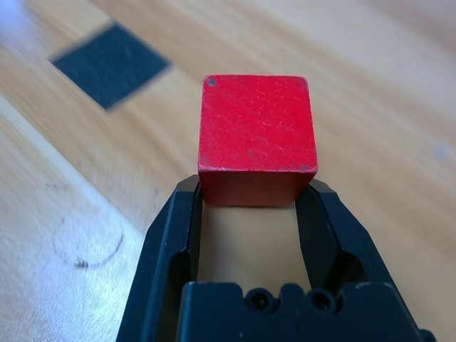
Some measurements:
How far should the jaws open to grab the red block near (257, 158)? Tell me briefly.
4.0 cm or so.
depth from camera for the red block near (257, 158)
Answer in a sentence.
It's about 9.5 cm away.
